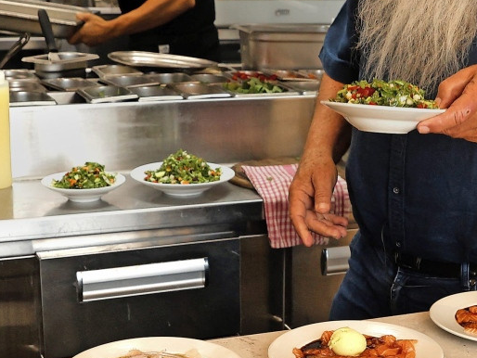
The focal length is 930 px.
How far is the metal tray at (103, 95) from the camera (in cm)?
320.9
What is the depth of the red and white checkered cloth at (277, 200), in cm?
278.5
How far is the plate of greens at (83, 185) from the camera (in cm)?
272.3
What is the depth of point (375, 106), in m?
1.677
